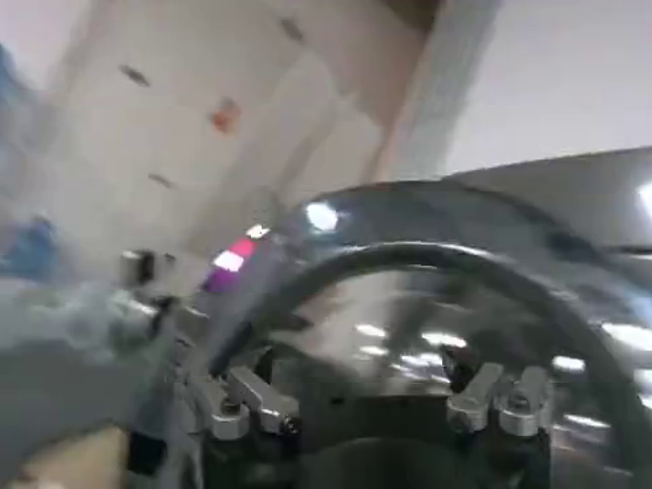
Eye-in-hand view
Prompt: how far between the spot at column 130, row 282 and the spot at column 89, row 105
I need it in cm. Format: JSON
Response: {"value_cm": 208.0}

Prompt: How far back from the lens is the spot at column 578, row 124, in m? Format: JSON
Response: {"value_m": 1.496}

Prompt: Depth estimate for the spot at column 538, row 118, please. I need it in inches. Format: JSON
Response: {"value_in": 64.7}

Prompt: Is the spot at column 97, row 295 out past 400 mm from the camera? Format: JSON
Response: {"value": true}

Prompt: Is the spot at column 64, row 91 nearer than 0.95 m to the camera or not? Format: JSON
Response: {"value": false}

